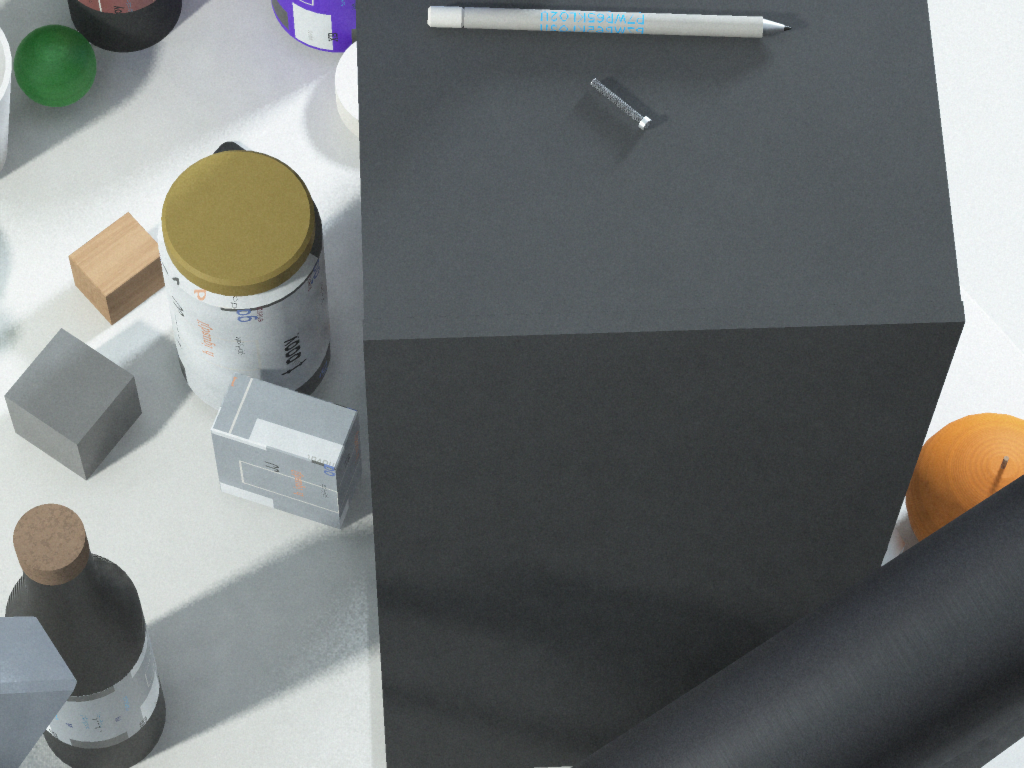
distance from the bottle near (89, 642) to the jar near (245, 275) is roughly 0.19 m
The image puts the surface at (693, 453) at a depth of 1.18 m.
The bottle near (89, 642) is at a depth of 1.37 m.
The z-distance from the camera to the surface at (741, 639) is 1.37 m.
